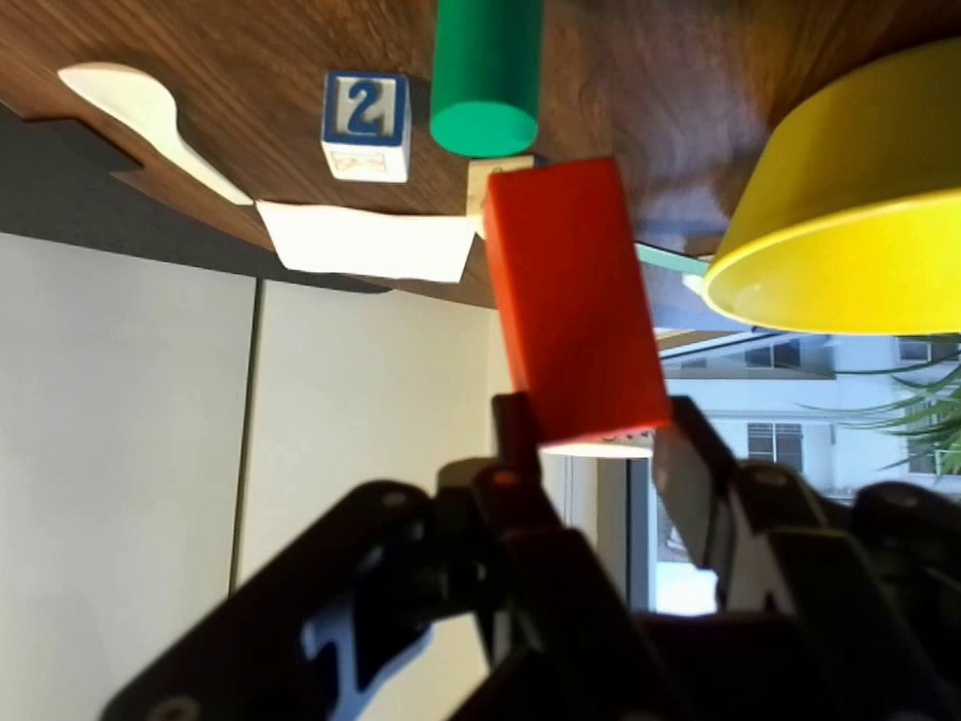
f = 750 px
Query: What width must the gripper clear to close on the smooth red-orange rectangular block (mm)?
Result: 31mm.
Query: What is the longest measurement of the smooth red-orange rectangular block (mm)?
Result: 59mm.
